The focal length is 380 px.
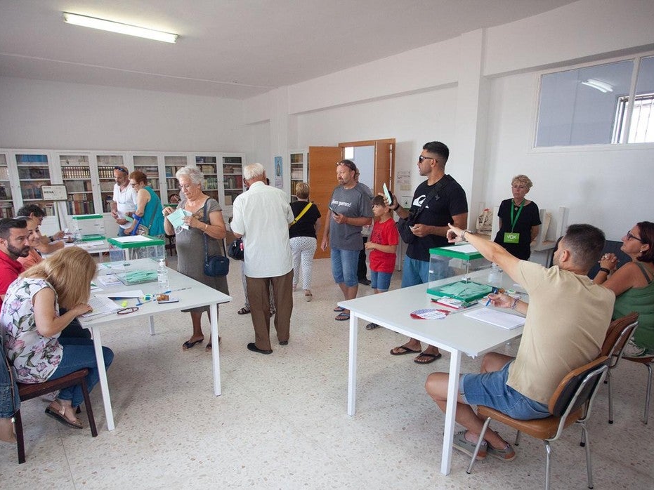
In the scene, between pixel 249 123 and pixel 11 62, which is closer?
pixel 11 62

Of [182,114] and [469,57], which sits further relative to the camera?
[182,114]

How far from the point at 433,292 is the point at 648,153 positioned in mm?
2856

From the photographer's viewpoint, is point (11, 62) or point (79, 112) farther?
point (79, 112)

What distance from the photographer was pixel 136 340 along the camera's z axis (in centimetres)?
359

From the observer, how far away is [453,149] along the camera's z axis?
4975 millimetres

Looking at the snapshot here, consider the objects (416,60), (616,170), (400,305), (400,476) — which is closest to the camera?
(400,476)

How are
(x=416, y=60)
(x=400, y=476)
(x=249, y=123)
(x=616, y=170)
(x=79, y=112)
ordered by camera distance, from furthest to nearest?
(x=249, y=123)
(x=79, y=112)
(x=416, y=60)
(x=616, y=170)
(x=400, y=476)

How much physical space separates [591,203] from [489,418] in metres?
3.26

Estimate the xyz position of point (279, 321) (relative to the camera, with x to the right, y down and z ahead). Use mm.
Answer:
(-426, 696, 3406)

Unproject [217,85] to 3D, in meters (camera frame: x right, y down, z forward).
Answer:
(-2.16, -3.13, 7.41)

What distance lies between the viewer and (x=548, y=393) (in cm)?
164

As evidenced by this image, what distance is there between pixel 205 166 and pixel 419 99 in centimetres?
512

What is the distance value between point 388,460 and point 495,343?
89 cm

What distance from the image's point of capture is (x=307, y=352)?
3.35 meters

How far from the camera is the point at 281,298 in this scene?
328 cm

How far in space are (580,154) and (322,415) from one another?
3801 mm

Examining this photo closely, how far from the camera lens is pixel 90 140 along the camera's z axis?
7.32 m

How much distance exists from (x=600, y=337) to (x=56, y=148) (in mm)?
8478

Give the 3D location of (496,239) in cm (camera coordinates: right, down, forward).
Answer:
(188, -6, 420)

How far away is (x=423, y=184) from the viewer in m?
3.19

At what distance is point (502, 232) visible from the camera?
164 inches

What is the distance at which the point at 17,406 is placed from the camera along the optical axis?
1.94 m
